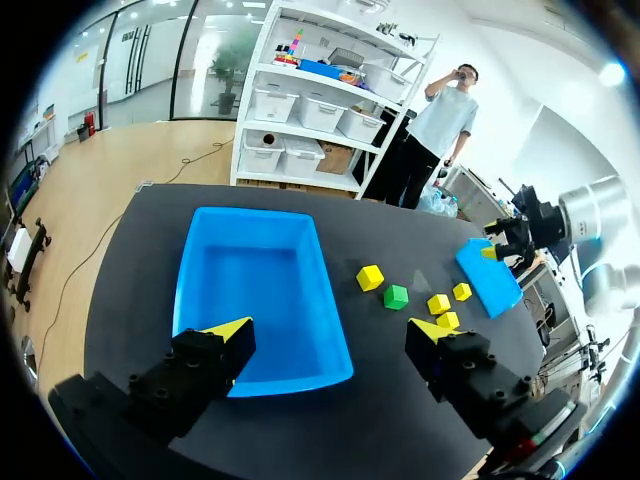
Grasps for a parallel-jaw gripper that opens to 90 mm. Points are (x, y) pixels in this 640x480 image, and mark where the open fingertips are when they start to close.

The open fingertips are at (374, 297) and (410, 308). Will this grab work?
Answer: Yes

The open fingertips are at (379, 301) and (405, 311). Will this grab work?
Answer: Yes

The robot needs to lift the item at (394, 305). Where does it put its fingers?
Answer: [[373, 295], [410, 306]]

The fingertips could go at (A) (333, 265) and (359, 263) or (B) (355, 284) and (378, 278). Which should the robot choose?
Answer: B

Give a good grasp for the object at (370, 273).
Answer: [[358, 264], [375, 299]]

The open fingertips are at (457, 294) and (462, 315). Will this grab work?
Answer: No

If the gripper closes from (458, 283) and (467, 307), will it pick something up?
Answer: Yes

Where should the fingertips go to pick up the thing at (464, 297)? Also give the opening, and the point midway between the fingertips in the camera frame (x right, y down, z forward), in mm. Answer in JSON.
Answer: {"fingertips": [[453, 283], [466, 304]], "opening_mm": 60, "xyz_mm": [306, 116, 419]}

